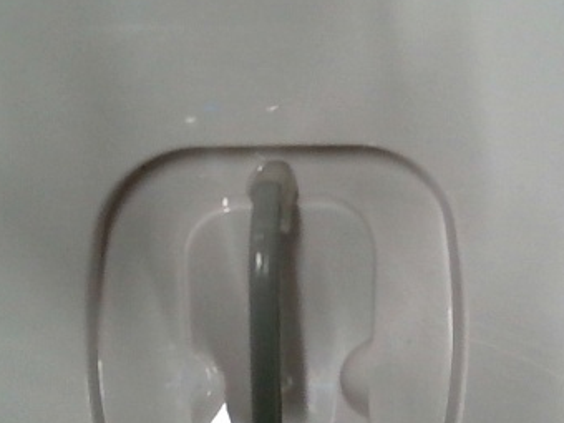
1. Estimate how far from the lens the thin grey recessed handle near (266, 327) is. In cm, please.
16.9
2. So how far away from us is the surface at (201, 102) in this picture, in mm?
202
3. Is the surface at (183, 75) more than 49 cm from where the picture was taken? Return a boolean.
false
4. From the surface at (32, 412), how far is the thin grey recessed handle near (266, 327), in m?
0.096
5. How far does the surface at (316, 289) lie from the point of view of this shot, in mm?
207
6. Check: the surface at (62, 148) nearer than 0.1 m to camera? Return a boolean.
false
